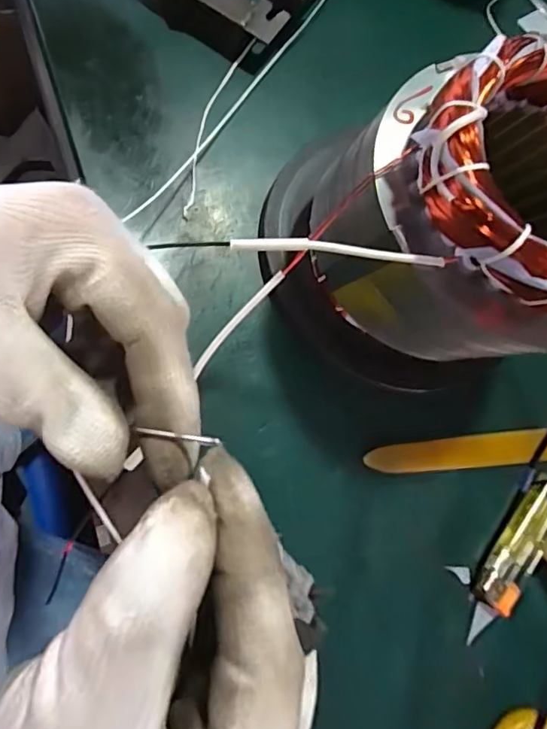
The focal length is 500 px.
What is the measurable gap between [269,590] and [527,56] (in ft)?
0.766

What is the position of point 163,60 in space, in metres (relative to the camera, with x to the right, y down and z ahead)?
(-0.087, -0.247, 0.350)

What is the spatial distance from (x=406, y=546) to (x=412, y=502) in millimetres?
25

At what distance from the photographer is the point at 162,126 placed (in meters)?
0.345

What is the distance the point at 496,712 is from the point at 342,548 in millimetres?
109

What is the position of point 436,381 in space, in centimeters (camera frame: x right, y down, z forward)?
(10.3, 0.1, 37.8)

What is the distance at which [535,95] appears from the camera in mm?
249

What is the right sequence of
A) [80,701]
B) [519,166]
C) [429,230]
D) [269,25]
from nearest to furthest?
[80,701], [429,230], [519,166], [269,25]

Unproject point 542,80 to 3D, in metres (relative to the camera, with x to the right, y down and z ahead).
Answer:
(0.126, -0.138, 0.238)

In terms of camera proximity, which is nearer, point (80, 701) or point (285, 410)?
point (80, 701)

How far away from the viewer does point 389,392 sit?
0.372m

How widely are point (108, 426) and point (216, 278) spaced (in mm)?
218

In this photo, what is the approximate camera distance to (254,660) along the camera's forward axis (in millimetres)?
143

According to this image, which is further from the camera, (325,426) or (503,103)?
(325,426)

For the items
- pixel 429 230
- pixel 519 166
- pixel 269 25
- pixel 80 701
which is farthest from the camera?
pixel 269 25

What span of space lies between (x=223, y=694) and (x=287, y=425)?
0.714ft

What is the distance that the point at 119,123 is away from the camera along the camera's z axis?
339 mm

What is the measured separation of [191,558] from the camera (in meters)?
0.139

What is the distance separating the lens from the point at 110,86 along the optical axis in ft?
1.100

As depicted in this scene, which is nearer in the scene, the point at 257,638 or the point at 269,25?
the point at 257,638

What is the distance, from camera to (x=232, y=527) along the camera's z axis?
5.61 inches

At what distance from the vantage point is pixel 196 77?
1.160 feet

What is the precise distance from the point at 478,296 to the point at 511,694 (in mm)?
240
